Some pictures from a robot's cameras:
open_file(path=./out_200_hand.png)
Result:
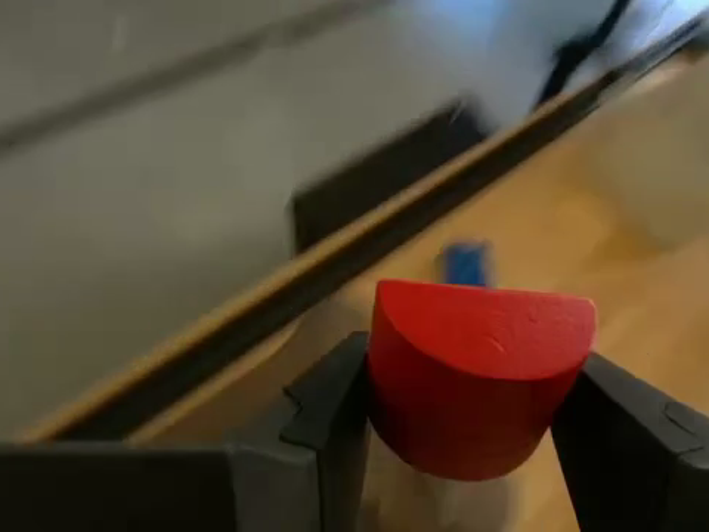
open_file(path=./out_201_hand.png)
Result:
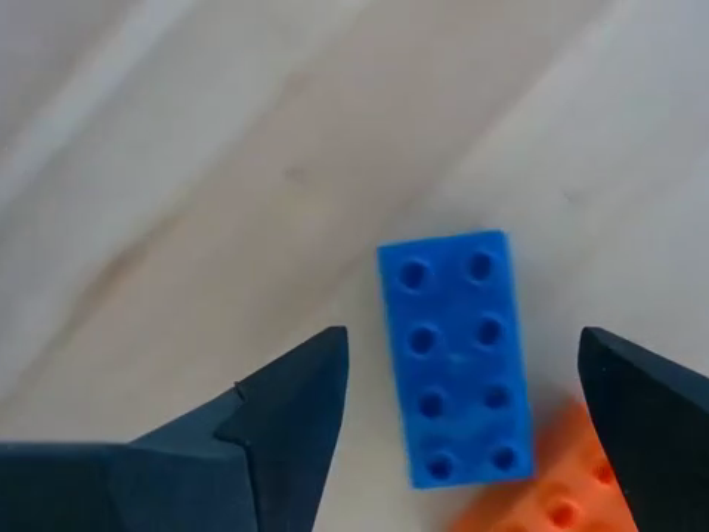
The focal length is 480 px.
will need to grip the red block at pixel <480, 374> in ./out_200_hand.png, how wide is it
about 3.4 centimeters
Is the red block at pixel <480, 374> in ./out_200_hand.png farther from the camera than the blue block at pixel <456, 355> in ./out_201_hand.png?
no
